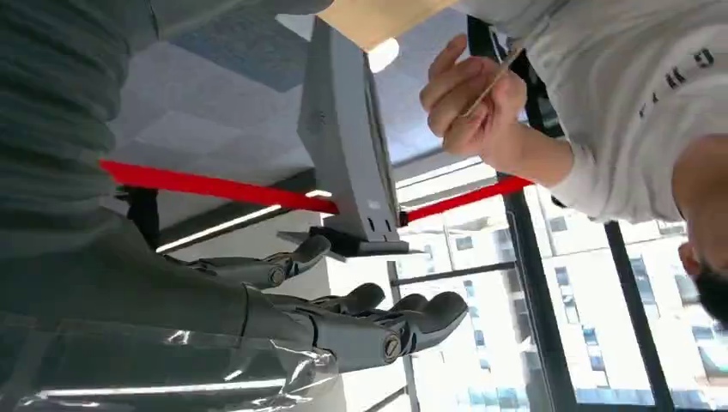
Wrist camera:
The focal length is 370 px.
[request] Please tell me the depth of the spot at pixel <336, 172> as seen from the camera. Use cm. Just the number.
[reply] 126.2
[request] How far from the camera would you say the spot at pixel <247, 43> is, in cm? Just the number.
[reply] 161.1
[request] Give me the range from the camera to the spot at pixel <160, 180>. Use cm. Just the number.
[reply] 83.5
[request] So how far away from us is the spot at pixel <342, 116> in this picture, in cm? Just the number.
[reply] 130.2
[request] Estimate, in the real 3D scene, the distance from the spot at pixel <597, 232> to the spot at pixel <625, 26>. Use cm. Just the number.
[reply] 283.0
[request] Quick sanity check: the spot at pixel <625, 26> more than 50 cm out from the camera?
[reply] yes
